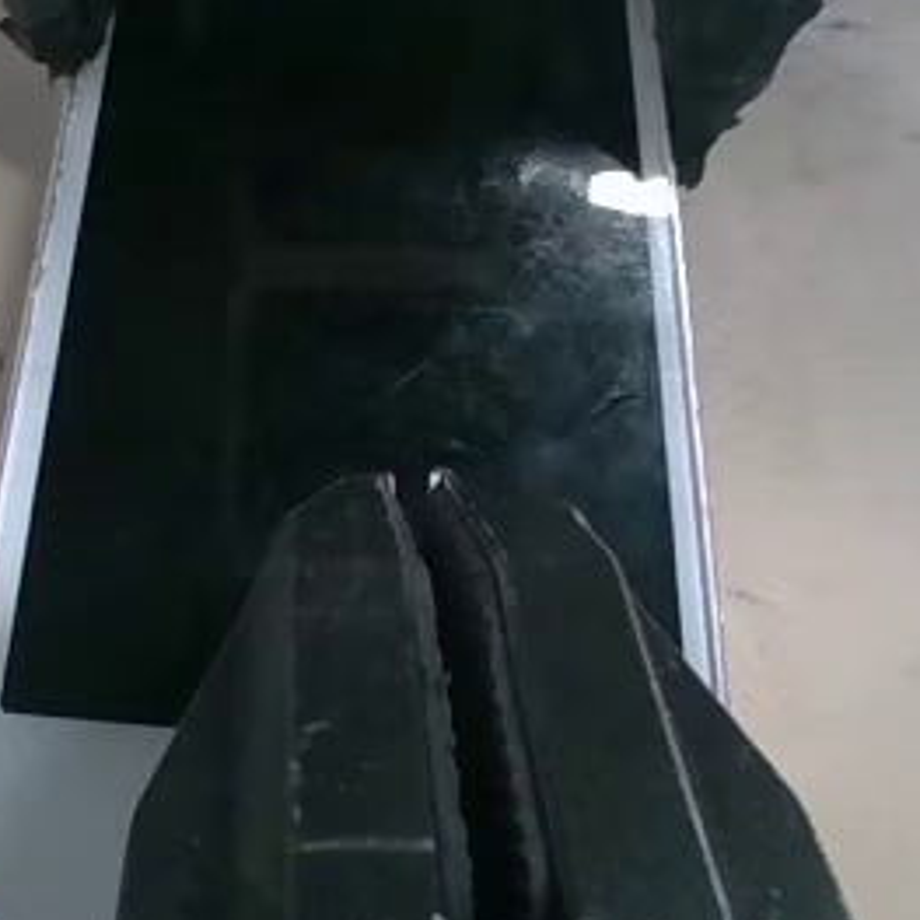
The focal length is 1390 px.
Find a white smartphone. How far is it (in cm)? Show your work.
Pixel: (365, 229)
Edge pixels: (16, 369), (694, 436)
Span in the image = √((694 − 16)² + (436 − 369)²) = 681 px
Actual span ≈ 5.6 cm
Distance from the camera = focal length × actual span ÷ span in the image = 1390 × 5.6 ÷ 681 = 11.4 cm
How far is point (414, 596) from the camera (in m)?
0.076
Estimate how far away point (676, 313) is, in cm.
12.1
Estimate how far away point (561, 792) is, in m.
0.063
